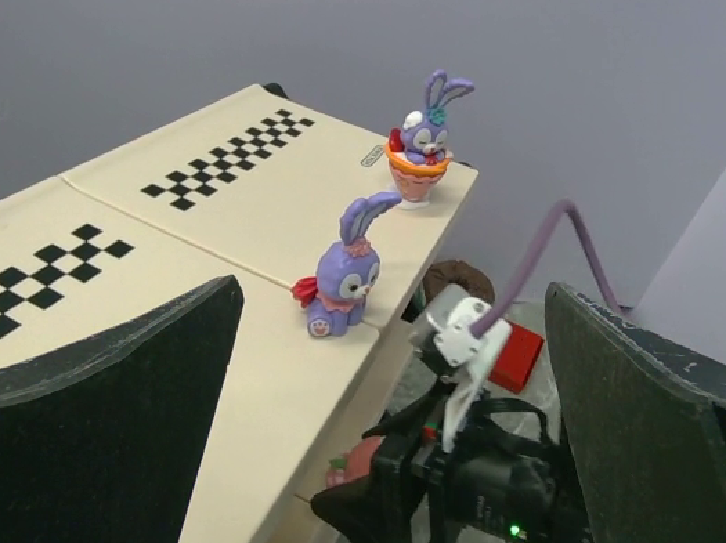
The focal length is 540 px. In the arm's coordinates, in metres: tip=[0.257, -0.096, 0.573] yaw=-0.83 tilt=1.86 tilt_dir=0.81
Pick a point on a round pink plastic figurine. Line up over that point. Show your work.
Round pink plastic figurine: at (418, 154)
Spot straight below the gripper: (319, 528)
Gap right in the image ≈ 0.027 m
Gap up in the image ≈ 0.244 m
Image right, in the arm's axes = (cos(yaw), sin(yaw)) = (cos(-0.83), sin(-0.83)) = (0.675, -0.738)
Image up, in the arm's axes = (-sin(yaw), cos(yaw)) = (0.738, 0.675)
Move = gap right × image right + gap up × image up = 0.027 × (0.675, -0.738) + 0.244 × (0.738, 0.675) = (0.198, 0.145) m
Target = tip + move = (0.257, -0.096) + (0.198, 0.145) = (0.455, 0.049) m
Distance to move = √(0.198² + 0.145²) = 0.245 m
Lined up before the move (within 0.02 m)? 0.245 ≥ 0.02, so no
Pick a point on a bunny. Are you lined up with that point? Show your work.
Bunny: at (332, 296)
Spot straight below the gripper: (319, 528)
Gap right in the image ≈ -0.013 m, after correcting for the viewing angle (in raw pixels, the point is right of the landing spot)
Gap up in the image ≈ 0.100 m
Image right, in the arm's axes = (cos(yaw), sin(yaw)) = (cos(-0.83), sin(-0.83)) = (0.675, -0.738)
Image up, in the arm's axes = (-sin(yaw), cos(yaw)) = (0.738, 0.675)
Move = gap right × image right + gap up × image up = -0.013 × (0.675, -0.738) + 0.100 × (0.738, 0.675) = (0.065, 0.077) m
Target = tip + move = (0.257, -0.096) + (0.065, 0.077) = (0.322, -0.019) m
Distance to move = √(0.065² + 0.077²) = 0.101 m
Lined up (within 0.02 m)? 0.101 ≥ 0.02, so no
